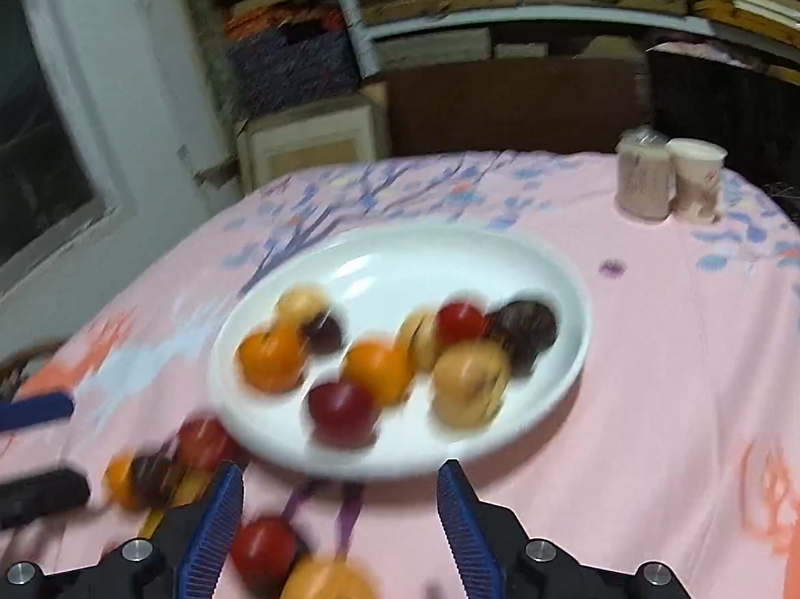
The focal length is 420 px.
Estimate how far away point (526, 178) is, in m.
0.480
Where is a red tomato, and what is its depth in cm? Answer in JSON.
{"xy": [462, 321], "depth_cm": 22.0}
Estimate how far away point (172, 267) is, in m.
0.526
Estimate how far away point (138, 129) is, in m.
1.219
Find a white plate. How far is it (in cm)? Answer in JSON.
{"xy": [378, 274], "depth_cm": 36.0}
